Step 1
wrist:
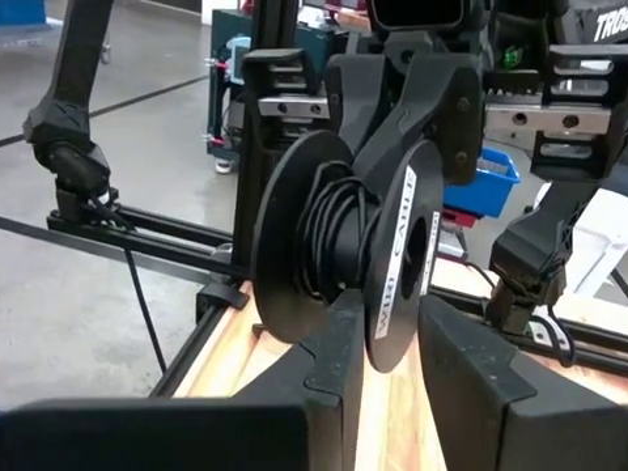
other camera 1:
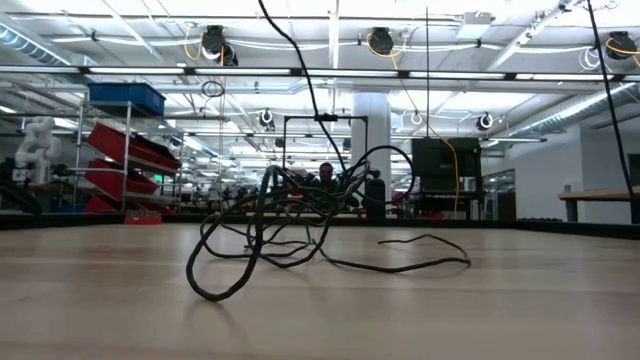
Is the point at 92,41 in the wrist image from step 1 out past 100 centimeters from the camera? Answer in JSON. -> {"result": false}
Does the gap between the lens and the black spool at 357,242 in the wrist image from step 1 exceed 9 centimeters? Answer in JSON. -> {"result": true}
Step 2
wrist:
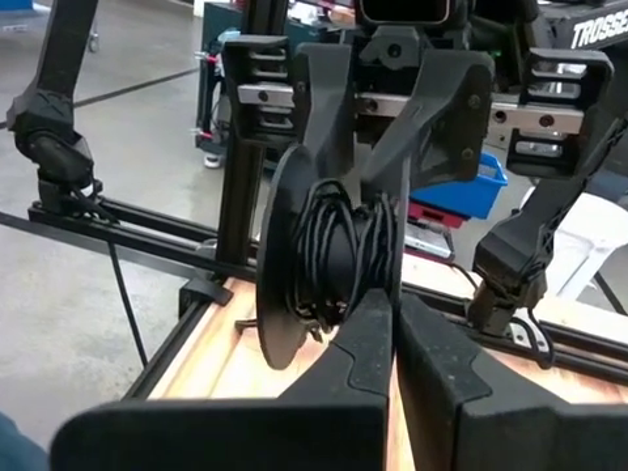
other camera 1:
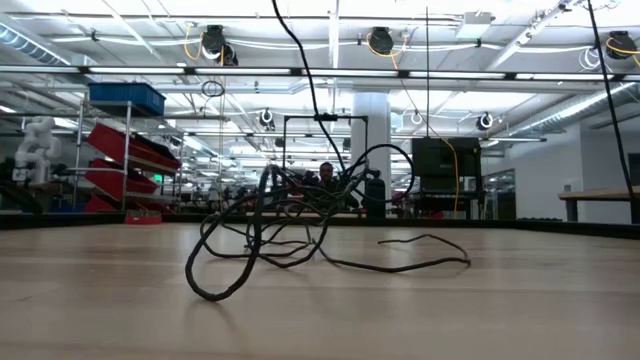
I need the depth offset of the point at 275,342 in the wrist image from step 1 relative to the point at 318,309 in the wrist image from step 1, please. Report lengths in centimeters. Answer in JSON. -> {"result_cm": 35.3}
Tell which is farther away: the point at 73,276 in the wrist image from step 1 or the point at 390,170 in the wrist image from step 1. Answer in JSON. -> {"result": "point at 73,276 in the wrist image from step 1"}
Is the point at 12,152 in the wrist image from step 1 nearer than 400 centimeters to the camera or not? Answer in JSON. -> {"result": true}
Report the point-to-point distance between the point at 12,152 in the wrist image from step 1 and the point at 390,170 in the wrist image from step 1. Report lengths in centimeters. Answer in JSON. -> {"result_cm": 276.4}
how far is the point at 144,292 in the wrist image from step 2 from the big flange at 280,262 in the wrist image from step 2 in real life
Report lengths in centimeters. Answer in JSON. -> {"result_cm": 160.0}
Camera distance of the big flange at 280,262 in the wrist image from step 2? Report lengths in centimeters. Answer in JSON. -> {"result_cm": 11.9}
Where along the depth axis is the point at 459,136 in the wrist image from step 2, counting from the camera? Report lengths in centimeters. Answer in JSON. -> {"result_cm": 18.0}
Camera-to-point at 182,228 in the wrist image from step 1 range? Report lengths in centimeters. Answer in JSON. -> {"result_cm": 63.1}
